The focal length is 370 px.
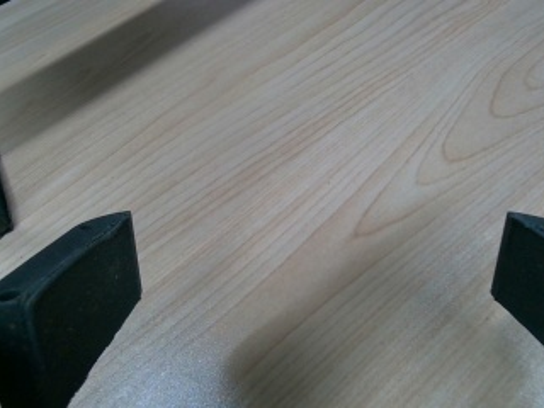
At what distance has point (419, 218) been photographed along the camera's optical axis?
205mm

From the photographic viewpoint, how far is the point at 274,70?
309 millimetres

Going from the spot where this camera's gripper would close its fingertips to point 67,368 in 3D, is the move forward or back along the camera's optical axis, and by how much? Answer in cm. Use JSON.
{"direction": "back", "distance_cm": 4.3}

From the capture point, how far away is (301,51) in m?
0.318

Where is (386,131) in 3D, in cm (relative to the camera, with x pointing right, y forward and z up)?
(7.7, 24.8, 4.9)

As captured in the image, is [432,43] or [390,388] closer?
[390,388]

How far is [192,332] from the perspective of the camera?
194 mm

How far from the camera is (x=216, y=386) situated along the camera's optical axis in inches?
6.91

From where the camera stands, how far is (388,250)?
7.79 inches

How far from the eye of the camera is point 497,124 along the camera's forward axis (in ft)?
0.758

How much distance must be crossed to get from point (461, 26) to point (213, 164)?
0.758 feet

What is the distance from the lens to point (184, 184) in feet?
0.834

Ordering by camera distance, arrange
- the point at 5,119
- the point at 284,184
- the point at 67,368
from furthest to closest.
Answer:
1. the point at 5,119
2. the point at 284,184
3. the point at 67,368

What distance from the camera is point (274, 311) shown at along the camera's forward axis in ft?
0.628

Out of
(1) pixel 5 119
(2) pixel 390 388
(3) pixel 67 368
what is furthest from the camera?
(1) pixel 5 119

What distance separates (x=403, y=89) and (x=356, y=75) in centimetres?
3.9

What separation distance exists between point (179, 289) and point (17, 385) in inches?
5.80

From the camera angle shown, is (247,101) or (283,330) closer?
(283,330)

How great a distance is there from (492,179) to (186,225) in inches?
7.26

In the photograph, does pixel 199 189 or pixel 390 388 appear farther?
pixel 199 189

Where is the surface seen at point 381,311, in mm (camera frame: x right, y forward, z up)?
(54, 180, -53)

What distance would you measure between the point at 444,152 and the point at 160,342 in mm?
199

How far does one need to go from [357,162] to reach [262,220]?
0.072 m

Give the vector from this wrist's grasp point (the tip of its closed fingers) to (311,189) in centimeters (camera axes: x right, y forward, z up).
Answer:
(1.4, 11.8, 1.7)

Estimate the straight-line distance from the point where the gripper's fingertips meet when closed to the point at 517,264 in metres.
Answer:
0.055

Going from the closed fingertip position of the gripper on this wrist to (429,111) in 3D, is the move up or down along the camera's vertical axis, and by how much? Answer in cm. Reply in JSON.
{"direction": "up", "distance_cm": 7.1}

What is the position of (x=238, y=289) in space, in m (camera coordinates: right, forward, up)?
(-0.018, 0.203, -0.047)
